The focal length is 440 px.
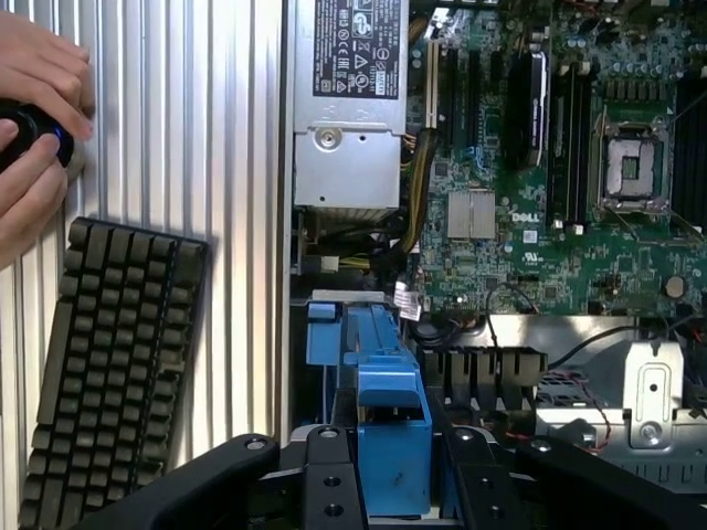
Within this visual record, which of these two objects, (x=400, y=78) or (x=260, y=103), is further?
(x=260, y=103)

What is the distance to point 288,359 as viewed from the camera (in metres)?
0.263

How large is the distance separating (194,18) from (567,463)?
0.473 m

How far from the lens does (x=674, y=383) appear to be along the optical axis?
0.343 m

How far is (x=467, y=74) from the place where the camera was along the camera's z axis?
0.405m

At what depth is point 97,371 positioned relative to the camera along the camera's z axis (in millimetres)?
394

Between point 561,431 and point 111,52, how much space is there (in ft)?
1.696

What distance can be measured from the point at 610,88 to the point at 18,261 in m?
0.593

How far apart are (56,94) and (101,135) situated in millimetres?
53

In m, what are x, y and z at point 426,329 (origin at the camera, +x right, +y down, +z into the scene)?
(0.072, 0.058, 0.421)

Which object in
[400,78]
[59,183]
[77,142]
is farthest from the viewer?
[77,142]

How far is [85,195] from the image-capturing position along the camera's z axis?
419 mm

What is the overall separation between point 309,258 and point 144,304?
0.193 m

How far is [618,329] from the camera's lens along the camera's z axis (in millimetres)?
383

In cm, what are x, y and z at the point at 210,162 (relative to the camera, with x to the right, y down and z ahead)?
(-13.9, -10.5, 42.5)

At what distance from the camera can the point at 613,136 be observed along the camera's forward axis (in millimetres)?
411

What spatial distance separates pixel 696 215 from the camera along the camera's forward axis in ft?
1.368

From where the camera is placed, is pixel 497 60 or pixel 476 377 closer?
pixel 476 377

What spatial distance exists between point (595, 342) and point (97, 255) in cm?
47.8

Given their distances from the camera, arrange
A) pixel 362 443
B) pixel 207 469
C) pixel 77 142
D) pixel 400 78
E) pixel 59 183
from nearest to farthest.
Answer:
1. pixel 207 469
2. pixel 362 443
3. pixel 400 78
4. pixel 59 183
5. pixel 77 142

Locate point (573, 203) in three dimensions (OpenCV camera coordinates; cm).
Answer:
(20.8, -6.2, 40.6)

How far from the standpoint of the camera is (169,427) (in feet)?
1.340

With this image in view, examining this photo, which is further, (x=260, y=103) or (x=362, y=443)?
(x=260, y=103)
